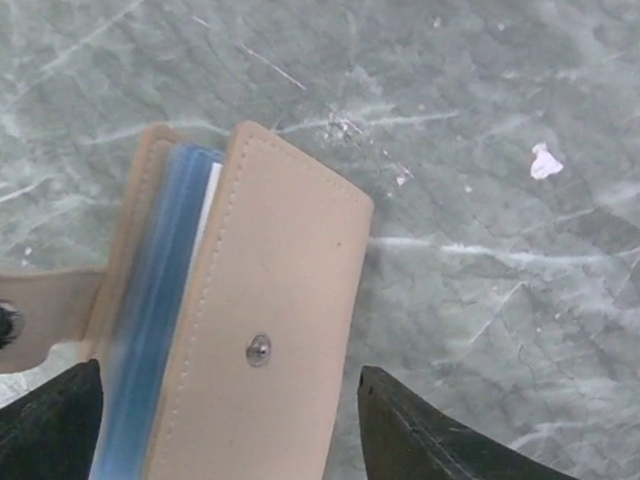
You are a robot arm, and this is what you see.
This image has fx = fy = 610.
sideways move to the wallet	Left by 0.4 cm.
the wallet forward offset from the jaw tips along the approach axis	0.7 cm.
